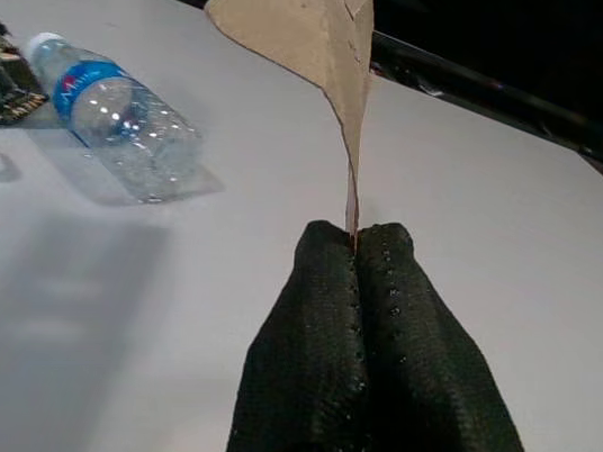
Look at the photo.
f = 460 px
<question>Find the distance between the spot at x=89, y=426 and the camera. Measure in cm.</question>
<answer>16.4 centimetres or so.</answer>
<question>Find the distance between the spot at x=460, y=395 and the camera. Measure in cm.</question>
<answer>5.7 centimetres or so.</answer>
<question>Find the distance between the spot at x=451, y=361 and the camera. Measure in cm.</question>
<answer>6.1 centimetres or so.</answer>
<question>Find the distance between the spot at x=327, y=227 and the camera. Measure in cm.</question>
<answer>8.9 centimetres or so.</answer>
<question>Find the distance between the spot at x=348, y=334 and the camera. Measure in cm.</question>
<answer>6.3 centimetres or so.</answer>
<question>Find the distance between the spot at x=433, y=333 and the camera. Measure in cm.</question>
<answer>6.4 centimetres or so.</answer>
